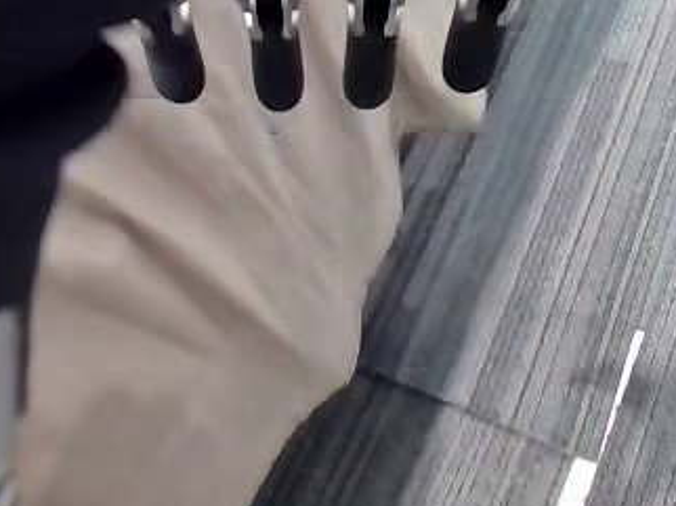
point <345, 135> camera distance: 0.399 m.
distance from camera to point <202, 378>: 0.335 m.
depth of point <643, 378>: 0.573 m.
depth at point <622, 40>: 0.722 m.
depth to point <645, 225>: 0.628 m.
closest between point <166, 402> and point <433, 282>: Point <166, 402>.
